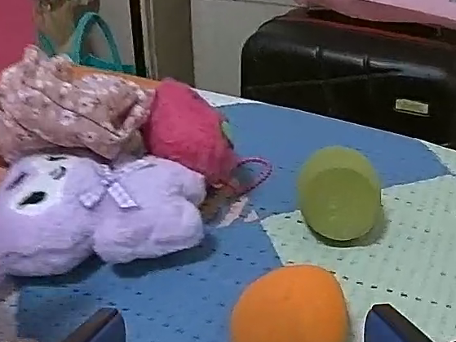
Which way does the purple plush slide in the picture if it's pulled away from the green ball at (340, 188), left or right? left
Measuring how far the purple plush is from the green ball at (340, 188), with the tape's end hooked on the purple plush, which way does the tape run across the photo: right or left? right
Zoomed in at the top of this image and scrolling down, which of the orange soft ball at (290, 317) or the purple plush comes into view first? the purple plush
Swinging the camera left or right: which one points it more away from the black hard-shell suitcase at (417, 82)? left
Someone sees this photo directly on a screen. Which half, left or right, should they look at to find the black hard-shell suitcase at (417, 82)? right
